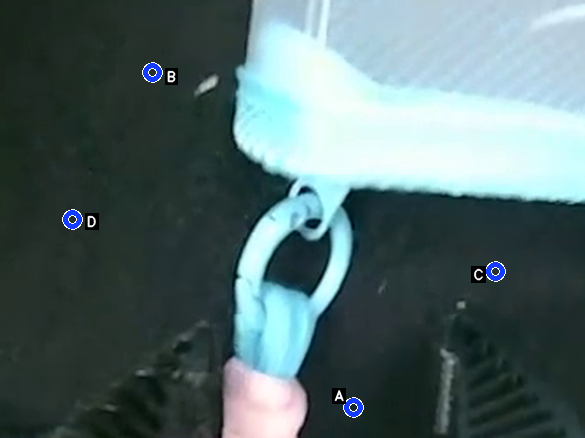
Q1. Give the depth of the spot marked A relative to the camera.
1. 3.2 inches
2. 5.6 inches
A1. 2. 5.6 inches

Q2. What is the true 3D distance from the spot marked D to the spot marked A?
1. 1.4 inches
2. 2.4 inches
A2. 2. 2.4 inches

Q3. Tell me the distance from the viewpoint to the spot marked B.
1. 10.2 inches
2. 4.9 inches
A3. 2. 4.9 inches

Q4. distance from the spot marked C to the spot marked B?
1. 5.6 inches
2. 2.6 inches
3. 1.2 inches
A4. 2. 2.6 inches

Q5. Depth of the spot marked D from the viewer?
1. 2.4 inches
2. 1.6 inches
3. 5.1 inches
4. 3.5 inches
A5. 3. 5.1 inches

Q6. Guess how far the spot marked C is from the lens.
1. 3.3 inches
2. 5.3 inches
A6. 2. 5.3 inches

